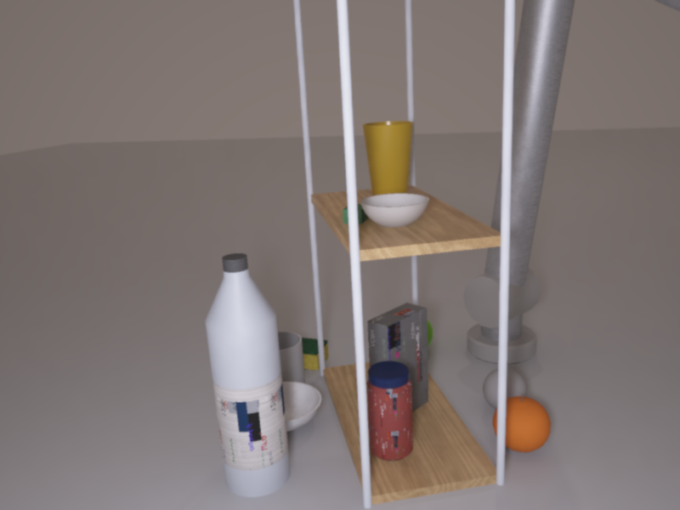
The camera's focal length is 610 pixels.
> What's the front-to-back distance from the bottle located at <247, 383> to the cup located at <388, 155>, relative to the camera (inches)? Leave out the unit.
5.5
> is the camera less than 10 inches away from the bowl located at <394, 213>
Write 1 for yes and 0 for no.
0
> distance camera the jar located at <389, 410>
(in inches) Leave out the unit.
31.4
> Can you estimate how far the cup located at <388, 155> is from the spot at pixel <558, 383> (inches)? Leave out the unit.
19.2
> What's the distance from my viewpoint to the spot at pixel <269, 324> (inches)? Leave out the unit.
29.4
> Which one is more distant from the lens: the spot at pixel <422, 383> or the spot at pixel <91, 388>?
spot at pixel <91, 388>
